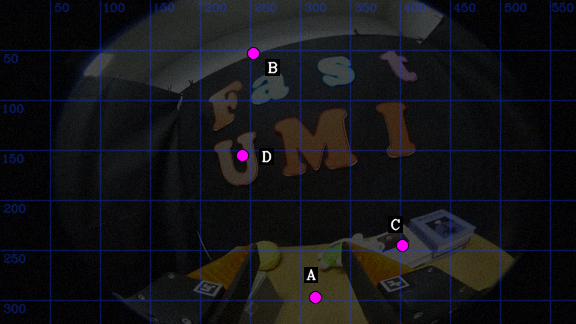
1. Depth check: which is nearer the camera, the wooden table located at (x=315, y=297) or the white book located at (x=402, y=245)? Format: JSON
{"answer": "wooden table"}
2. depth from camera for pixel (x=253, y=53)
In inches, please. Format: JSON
{"answer_in": 40.1}
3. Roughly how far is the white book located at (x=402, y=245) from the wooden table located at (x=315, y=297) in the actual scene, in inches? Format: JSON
{"answer_in": 13.0}
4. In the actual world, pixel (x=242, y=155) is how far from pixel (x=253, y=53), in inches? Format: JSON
{"answer_in": 36.2}
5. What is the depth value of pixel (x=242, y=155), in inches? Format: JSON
{"answer_in": 36.9}
